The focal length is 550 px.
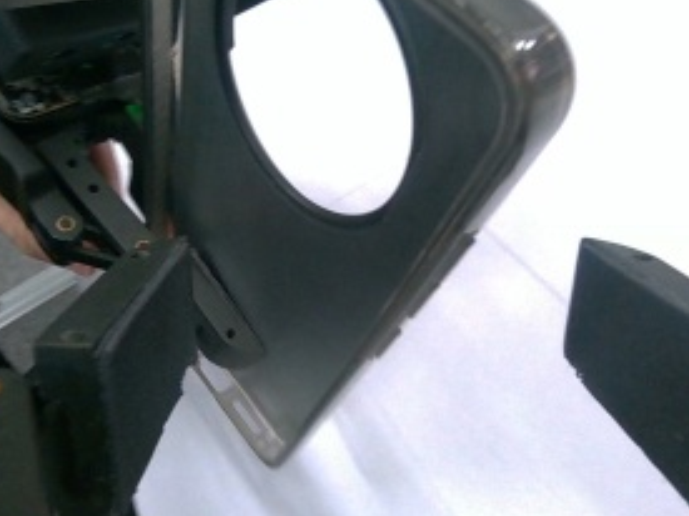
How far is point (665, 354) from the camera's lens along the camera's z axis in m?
0.08

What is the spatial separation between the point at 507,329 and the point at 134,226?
6.28 inches

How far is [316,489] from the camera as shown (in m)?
0.22

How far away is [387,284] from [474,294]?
154 millimetres

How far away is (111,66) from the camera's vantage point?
16.8 centimetres

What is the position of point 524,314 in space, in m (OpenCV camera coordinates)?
(0.079, 0.025, 0.240)

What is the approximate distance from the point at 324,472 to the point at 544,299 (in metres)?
0.12

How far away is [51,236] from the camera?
14.9cm

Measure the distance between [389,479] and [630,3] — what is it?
331 millimetres

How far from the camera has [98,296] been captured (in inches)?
2.84

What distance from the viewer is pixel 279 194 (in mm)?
120

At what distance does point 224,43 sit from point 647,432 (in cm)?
10.4

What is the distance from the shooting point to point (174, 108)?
13.1cm

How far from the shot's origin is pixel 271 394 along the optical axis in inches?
6.50

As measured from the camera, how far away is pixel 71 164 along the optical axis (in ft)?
0.53

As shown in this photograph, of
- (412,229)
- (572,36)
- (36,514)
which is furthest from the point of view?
(572,36)

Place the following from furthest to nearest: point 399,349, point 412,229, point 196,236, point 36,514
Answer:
point 399,349, point 196,236, point 412,229, point 36,514

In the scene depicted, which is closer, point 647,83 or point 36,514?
point 36,514

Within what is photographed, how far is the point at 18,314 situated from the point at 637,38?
129.3 cm

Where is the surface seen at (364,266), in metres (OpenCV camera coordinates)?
(0.004, 0.002, 0.110)

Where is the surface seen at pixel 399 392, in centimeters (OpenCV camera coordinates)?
(2.3, 5.7, 23.2)

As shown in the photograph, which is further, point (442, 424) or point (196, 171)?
point (442, 424)

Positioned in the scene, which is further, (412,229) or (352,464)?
(352,464)
